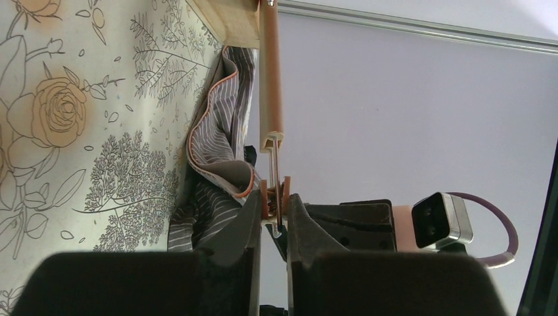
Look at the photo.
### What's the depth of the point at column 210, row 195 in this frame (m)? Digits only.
0.271

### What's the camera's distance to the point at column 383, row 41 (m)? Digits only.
0.851

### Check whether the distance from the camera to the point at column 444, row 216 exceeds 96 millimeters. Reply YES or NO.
YES

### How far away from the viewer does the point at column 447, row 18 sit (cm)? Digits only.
81.3

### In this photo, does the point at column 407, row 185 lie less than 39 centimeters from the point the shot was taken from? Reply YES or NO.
NO

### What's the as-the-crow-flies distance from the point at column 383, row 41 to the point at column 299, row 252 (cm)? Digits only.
92.1

